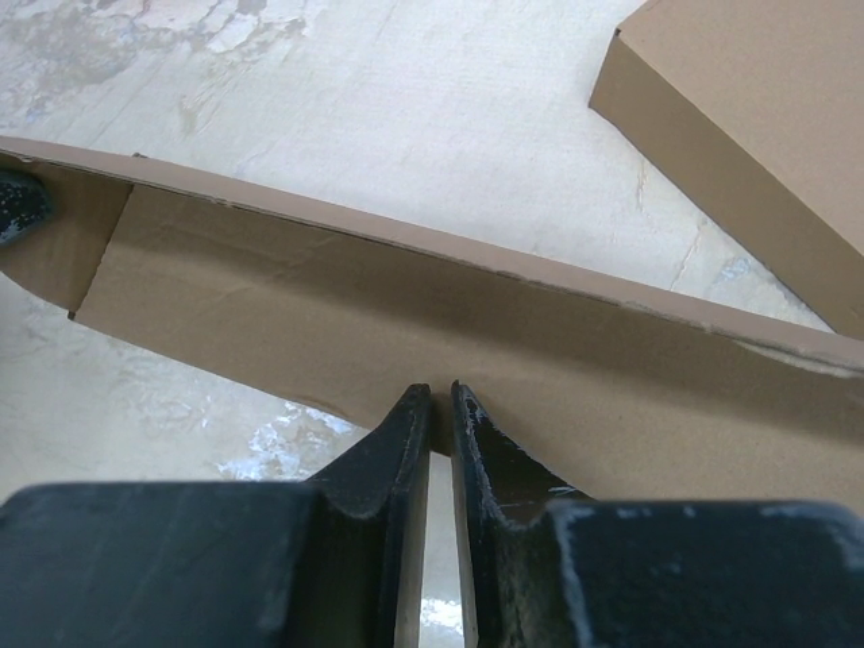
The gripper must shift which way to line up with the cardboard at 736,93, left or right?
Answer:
right
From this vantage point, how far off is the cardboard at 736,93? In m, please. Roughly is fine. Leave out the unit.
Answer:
0.28
